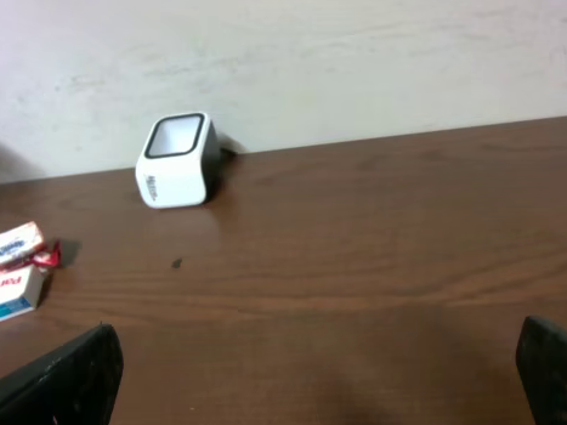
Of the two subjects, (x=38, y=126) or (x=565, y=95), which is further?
(x=38, y=126)

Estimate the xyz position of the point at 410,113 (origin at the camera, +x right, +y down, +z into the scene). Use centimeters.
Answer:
(18.8, -14.6, 56.7)

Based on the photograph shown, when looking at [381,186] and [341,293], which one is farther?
[381,186]

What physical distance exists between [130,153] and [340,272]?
1.507 ft

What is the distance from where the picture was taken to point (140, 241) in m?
0.474

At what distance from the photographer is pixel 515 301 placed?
28.7 centimetres

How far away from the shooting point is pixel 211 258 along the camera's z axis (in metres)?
0.417

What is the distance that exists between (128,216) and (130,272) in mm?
130

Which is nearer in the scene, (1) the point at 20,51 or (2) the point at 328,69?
(2) the point at 328,69

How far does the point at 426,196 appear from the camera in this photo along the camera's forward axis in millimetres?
435

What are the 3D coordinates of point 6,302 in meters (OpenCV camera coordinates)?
(-0.261, 0.085, 0.389)

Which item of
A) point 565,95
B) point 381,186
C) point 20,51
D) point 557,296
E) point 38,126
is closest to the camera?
point 557,296

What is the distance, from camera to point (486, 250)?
341 millimetres

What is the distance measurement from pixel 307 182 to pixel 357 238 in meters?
0.143

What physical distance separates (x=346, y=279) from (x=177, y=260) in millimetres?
184

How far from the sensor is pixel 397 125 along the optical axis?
0.579 metres

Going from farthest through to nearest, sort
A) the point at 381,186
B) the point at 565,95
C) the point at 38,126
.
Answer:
the point at 38,126 > the point at 565,95 > the point at 381,186

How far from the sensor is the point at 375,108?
1.870ft

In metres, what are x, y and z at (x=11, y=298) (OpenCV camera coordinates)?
(-0.257, 0.081, 0.390)

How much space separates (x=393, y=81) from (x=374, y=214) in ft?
0.753

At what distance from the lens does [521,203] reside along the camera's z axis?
387mm

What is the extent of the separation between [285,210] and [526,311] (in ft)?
0.882

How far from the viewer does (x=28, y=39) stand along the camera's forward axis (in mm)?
589
